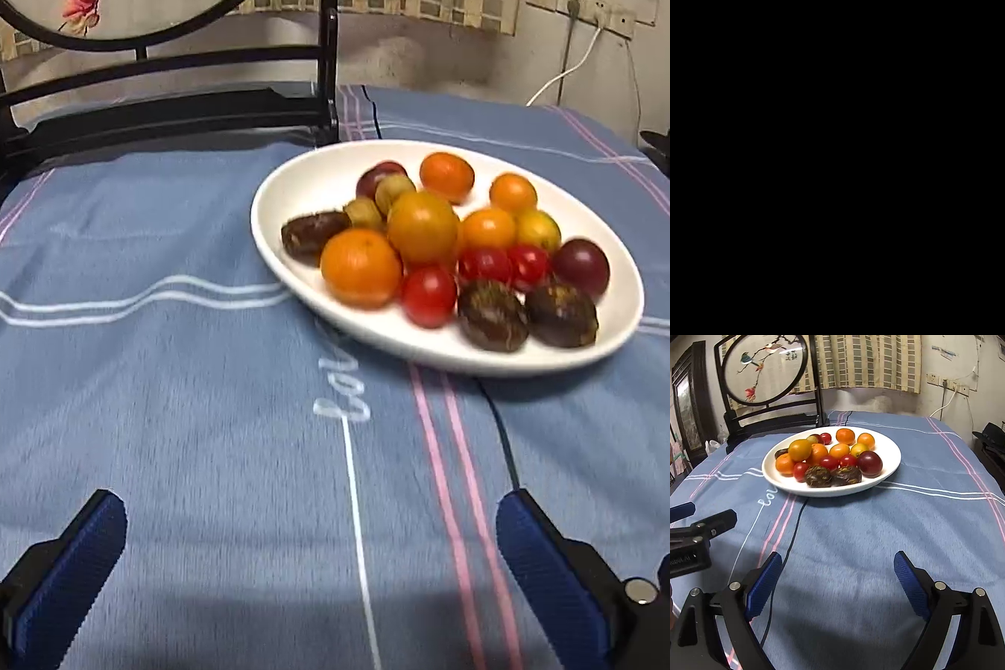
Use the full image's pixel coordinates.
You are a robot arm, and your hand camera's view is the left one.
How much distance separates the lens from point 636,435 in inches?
7.95

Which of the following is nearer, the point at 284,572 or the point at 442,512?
the point at 284,572

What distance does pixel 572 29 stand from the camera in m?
0.870

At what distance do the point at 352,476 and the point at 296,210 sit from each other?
0.192m

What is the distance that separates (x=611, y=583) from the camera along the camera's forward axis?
6.6cm

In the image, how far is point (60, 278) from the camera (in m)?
0.267

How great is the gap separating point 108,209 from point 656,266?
465mm

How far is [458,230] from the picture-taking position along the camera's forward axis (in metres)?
0.226

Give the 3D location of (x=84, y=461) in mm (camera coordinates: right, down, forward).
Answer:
(-112, 56, 177)

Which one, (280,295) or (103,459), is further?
(280,295)

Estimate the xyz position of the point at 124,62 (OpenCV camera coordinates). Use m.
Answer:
(-0.190, -0.258, 0.339)

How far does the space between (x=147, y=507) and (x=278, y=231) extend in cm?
17.7

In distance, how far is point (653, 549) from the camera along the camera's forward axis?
15.6 cm

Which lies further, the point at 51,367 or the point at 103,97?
the point at 103,97

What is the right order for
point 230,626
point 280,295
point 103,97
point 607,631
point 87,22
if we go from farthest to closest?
point 103,97 → point 87,22 → point 280,295 → point 230,626 → point 607,631

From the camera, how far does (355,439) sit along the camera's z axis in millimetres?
196

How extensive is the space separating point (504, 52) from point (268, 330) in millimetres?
1101

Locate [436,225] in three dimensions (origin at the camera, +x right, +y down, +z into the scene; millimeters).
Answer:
(50, -54, 219)

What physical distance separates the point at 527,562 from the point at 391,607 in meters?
0.076

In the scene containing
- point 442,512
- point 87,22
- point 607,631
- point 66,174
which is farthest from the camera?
point 66,174

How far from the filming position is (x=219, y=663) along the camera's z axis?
0.409 ft

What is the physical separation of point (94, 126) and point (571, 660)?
1.633 feet

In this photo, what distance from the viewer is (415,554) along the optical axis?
0.526 feet
